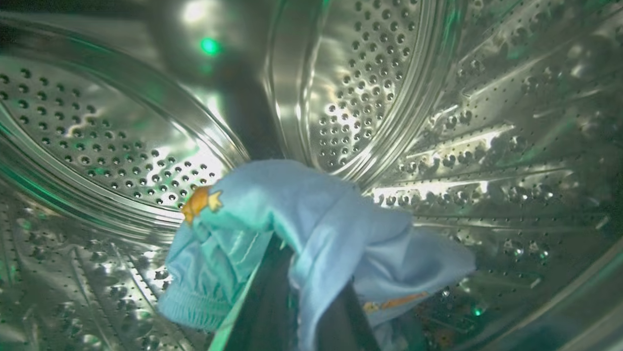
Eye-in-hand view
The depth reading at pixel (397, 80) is 29.3 cm.
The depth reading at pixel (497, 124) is 21.2 cm.
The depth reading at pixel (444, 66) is 26.5 cm.
